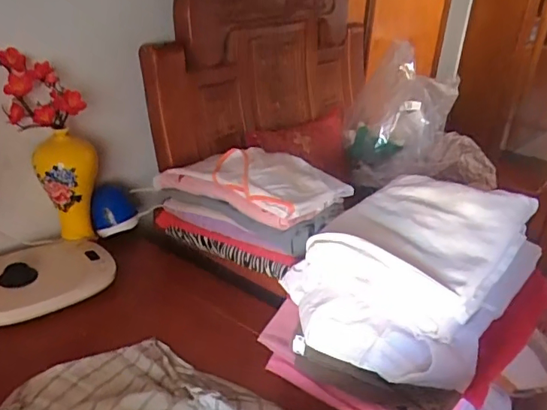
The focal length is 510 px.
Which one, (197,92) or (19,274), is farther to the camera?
(197,92)

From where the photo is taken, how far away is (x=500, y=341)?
1.837 ft

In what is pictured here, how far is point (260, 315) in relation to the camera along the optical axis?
75.2 cm

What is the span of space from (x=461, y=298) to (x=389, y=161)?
2.271ft

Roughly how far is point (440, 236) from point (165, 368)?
37.8 cm

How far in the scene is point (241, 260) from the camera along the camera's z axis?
77.6cm

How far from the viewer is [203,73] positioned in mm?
861

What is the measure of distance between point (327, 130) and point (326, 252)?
0.620m

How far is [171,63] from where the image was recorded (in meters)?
0.850

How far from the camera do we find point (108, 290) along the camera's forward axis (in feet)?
2.551

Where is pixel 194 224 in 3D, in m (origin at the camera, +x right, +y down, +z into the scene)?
(-0.126, 0.031, 0.815)

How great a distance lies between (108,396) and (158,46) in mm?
559

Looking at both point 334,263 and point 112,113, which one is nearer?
point 334,263

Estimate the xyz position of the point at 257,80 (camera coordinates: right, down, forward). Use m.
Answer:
(-0.033, -0.256, 1.045)

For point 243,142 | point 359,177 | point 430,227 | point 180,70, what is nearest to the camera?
point 430,227

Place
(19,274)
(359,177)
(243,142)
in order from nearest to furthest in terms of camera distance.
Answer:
(19,274)
(243,142)
(359,177)

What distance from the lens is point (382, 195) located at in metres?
0.705

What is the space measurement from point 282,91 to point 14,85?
0.546 m

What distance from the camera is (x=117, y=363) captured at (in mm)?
648

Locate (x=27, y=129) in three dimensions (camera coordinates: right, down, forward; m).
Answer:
(-0.379, -0.116, 0.774)

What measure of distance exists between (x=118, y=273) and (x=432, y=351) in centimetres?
50.1

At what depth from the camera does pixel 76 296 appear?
751mm

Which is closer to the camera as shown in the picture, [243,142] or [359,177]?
[243,142]
